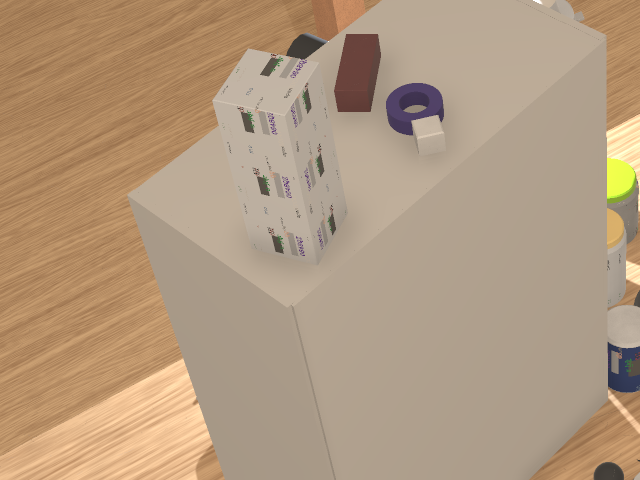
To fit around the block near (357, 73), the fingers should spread 0.04m.
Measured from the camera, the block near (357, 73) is 1.57m away.
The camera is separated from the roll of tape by 1.56m.
